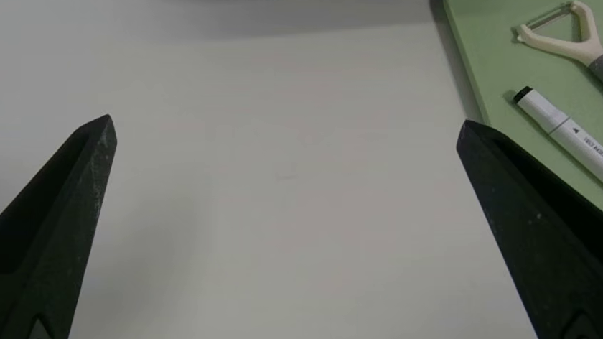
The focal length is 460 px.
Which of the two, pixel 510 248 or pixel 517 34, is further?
pixel 517 34

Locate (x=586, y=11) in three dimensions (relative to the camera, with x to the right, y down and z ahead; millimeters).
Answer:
(237, -133, 407)

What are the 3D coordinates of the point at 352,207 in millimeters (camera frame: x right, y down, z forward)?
(34, 26, 329)

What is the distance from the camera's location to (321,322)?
297 millimetres

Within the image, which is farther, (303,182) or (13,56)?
(13,56)

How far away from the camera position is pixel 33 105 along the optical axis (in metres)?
0.34

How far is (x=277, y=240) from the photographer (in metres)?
0.32

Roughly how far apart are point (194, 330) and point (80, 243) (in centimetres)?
21.4

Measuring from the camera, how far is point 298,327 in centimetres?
29.5

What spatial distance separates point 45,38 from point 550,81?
1.360 feet

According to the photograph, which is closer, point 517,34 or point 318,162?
point 318,162

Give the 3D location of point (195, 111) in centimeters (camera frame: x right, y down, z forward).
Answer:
(-8.2, -4.4, 34.9)

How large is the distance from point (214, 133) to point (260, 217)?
7.3 centimetres

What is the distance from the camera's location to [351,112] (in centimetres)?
36.0

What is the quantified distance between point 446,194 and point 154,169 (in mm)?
209

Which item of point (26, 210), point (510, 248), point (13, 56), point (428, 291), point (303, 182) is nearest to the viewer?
point (26, 210)

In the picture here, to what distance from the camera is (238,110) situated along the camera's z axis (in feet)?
1.15

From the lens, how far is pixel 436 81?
0.38m

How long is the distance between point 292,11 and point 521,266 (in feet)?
1.11

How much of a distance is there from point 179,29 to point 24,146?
0.511 ft

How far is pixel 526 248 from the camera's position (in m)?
0.10

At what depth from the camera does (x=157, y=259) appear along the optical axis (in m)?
0.30

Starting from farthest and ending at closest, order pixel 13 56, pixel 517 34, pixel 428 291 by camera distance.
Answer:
pixel 517 34 → pixel 13 56 → pixel 428 291
